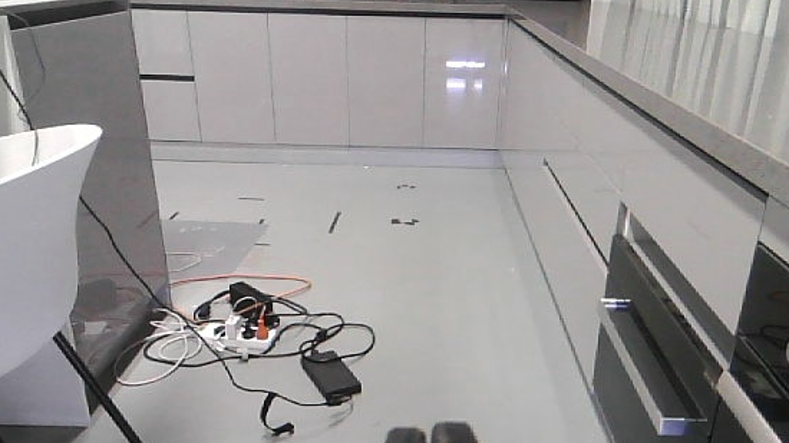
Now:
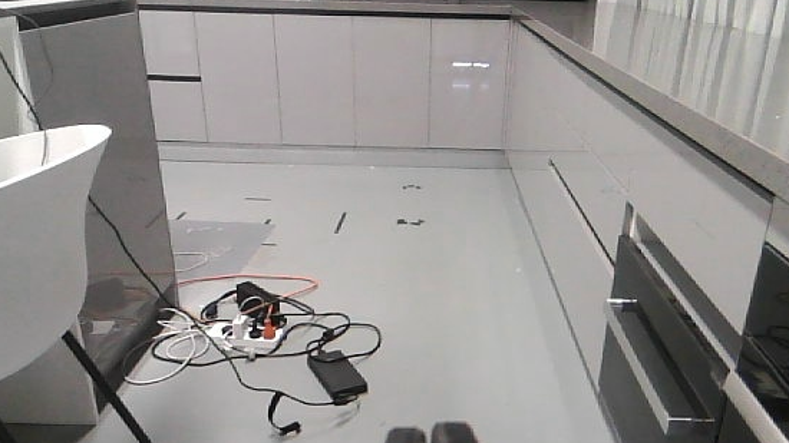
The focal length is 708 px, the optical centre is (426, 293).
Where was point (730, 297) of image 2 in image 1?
[724, 297]
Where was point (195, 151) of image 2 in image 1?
[189, 151]
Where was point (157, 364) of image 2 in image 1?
[149, 365]
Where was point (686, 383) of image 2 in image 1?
[679, 383]
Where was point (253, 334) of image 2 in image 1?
[246, 335]
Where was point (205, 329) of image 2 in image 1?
[198, 329]
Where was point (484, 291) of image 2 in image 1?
[478, 291]
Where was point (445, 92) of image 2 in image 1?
[439, 92]
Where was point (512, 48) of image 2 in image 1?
[507, 47]
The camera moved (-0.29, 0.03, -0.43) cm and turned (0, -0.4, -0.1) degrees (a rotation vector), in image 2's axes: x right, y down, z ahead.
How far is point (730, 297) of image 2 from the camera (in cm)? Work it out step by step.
Same point in image 1: (724, 297)
Lens distortion: small
With the camera's turn undone = (724, 297) rotated by (0, 0.4, 0.1) degrees = (730, 298)
Disparity in y = 298 - 297 = 1 px, too small to triangulate
Estimated depth ≈ 92.5 cm
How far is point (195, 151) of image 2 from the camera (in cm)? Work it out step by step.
Same point in image 1: (189, 151)
Lens distortion: small
With the camera's turn undone = (189, 151) rotated by (0, 0.4, 0.1) degrees = (195, 151)
Disparity in x = 195 - 195 = 0 px, too small to triangulate
Estimated depth ≈ 391.3 cm
